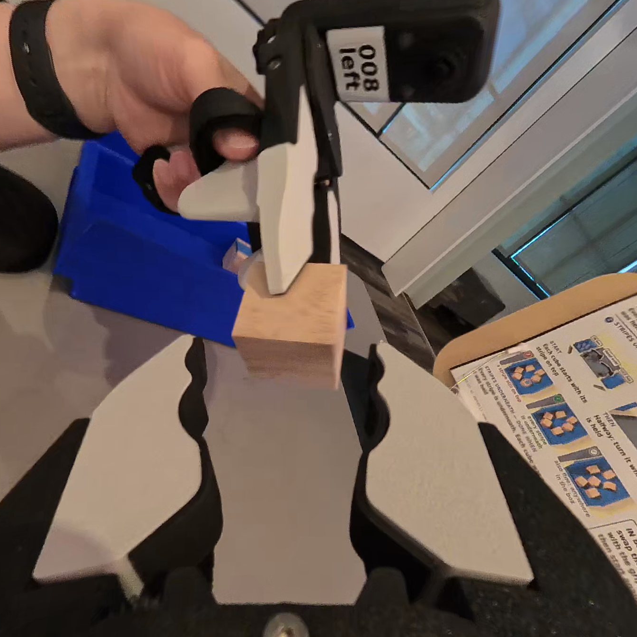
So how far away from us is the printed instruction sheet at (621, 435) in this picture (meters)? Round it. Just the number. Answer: 0.35
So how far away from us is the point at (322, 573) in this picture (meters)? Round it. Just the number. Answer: 0.32
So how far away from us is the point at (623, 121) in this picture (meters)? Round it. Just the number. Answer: 3.08
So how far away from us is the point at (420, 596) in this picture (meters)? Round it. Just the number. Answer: 0.06
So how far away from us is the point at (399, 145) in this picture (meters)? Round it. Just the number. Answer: 3.20
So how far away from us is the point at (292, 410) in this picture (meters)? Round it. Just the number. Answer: 0.44
